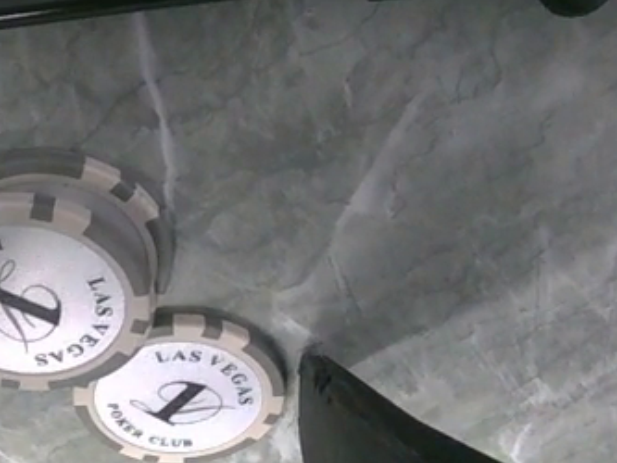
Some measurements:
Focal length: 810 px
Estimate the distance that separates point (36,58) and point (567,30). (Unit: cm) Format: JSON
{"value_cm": 7.2}
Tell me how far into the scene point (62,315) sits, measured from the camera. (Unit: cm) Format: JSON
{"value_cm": 12.4}
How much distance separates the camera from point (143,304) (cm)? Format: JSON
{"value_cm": 12.5}
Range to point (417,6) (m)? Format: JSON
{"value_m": 0.112}
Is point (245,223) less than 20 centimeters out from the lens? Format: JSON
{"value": true}
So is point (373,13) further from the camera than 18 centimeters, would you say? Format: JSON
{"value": false}
